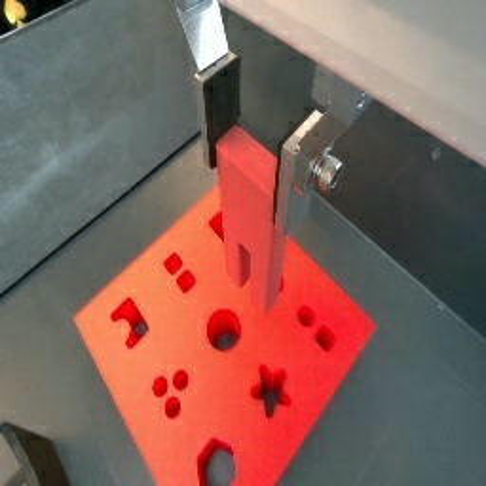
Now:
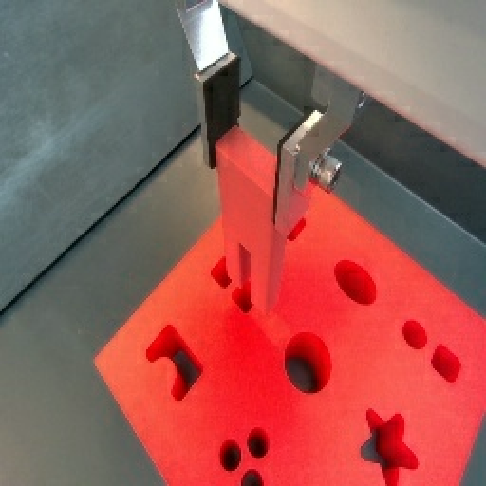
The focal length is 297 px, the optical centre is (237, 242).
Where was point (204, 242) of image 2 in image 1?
[161, 240]
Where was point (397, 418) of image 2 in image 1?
[281, 371]
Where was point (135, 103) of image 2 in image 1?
[123, 133]
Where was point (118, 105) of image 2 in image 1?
[110, 134]
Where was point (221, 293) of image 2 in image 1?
[168, 277]
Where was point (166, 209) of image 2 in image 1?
[142, 216]
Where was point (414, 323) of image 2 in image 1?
[308, 309]
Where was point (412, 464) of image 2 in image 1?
[287, 402]
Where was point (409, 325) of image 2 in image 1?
[303, 309]
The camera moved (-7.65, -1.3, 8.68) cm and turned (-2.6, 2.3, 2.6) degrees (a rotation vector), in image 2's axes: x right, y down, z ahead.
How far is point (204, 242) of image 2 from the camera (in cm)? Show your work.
Match in image 1: (161, 240)
Lens distortion: small
Corrected for the turn = (161, 240) rotated by (2.6, -2.3, -2.6) degrees = (148, 230)
Parallax in x = 148 - 204 = -56 px
Pixels from centre = 148 - 237 = -89 px
Depth = (focal length * move right - pixels from centre * move ahead) / parallax = (297 * (-7.65) - (-89) * 8.68) / (-56) = (-2272.05 - (-772.52)) / (-56) = -1499.53 / (-56) = 26.8 cm
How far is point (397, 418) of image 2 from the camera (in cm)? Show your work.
Match in image 1: (281, 371)
Lens distortion: small, but non-square pixels can throw off triangulation
Depth by eye: about 21.0 cm
